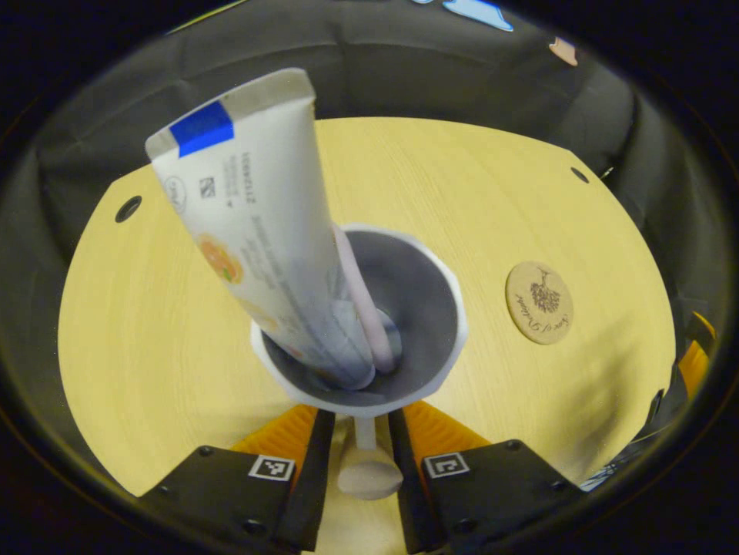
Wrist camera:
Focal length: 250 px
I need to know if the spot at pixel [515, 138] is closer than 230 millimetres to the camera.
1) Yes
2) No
2)
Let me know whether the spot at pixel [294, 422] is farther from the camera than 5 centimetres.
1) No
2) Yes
2)
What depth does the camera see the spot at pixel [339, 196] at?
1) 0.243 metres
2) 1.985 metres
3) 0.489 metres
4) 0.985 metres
1)
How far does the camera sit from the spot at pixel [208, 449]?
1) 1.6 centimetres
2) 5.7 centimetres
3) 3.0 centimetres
2)
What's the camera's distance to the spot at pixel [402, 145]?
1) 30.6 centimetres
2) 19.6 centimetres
1)
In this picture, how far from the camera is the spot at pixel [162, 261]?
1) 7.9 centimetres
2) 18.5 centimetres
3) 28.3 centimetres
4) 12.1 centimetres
2)
